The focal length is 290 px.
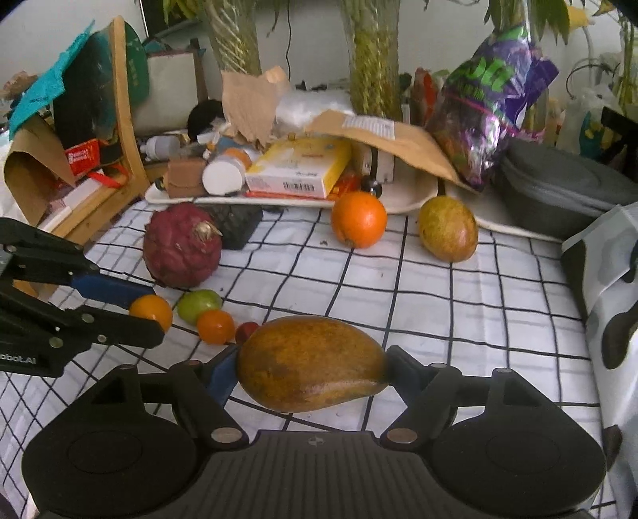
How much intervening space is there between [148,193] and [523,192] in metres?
0.507

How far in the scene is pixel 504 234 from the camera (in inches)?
10.48

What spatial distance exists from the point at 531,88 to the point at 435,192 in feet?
0.617

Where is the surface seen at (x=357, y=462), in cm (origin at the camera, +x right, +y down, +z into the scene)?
(0.8, 3.4, 4.8)

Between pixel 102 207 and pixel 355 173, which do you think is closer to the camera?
pixel 355 173

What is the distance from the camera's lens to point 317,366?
12.1 cm

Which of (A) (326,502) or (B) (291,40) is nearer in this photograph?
(A) (326,502)

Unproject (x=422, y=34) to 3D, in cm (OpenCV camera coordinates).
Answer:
(31.6, -71.3, 61.5)

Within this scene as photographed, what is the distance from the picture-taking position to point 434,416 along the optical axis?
63 millimetres

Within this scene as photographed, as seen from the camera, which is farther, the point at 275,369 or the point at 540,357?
the point at 540,357

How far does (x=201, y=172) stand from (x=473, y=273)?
34.6 cm

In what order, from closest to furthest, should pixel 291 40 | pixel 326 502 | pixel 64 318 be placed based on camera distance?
pixel 326 502
pixel 64 318
pixel 291 40

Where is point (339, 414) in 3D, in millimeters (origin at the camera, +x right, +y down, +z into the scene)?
(16, 85, 174)

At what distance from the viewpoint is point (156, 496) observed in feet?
0.118

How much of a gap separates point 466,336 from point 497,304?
4.6 centimetres

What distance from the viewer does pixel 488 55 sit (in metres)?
0.220

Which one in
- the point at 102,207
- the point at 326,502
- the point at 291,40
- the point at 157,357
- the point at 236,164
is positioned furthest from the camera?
the point at 291,40

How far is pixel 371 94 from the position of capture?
35.9 centimetres

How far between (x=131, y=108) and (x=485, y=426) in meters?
1.032

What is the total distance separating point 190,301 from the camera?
0.756 ft

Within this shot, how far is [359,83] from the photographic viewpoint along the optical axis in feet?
1.186

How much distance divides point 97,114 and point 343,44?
786 millimetres

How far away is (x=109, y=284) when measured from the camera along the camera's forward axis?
0.158 m
